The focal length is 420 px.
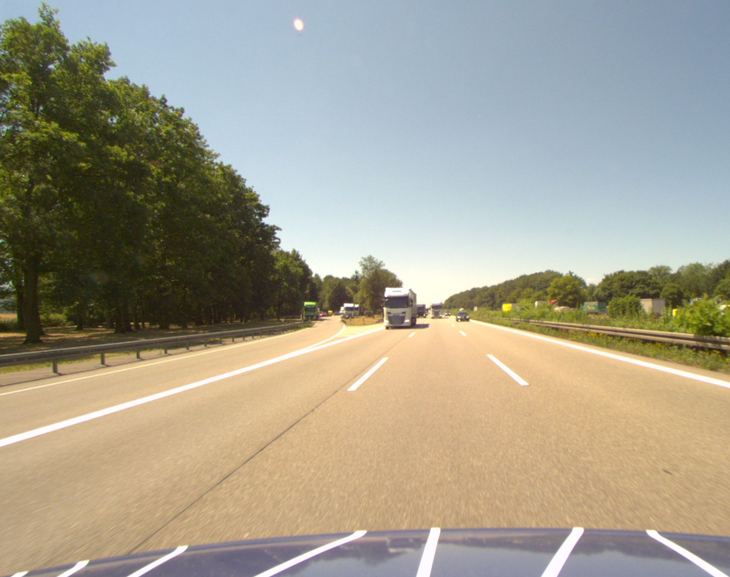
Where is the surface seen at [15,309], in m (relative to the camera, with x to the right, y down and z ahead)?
(-37.66, 2.69, 54.30)

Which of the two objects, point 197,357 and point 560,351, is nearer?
point 560,351

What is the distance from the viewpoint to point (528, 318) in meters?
30.2

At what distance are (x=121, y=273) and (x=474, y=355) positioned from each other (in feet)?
94.0

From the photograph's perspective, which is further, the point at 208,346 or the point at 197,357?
the point at 208,346

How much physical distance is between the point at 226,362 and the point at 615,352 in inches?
549

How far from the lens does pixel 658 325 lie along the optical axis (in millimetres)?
13747

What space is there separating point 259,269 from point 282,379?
5039 cm

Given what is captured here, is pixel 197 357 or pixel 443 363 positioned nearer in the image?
pixel 443 363

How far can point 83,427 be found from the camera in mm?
7733

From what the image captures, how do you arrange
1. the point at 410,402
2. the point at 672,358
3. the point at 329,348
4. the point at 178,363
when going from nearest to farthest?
the point at 410,402
the point at 672,358
the point at 178,363
the point at 329,348

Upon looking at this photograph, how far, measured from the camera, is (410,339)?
2502cm

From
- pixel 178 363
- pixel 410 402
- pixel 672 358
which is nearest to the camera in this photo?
pixel 410 402

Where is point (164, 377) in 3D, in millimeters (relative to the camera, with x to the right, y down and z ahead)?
(-5537, 2625, 13127)

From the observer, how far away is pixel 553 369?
1039 cm

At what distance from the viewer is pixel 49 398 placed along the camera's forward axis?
1073 centimetres

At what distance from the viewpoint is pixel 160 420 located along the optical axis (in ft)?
24.9

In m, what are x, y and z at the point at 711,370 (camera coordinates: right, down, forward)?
(8.02, 1.87, 8.40)

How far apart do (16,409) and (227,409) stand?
180 inches

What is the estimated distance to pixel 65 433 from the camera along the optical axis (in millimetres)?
7388

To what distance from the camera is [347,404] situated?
7817 mm

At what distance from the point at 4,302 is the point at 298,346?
46.6 metres

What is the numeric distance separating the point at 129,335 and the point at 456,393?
36641 mm
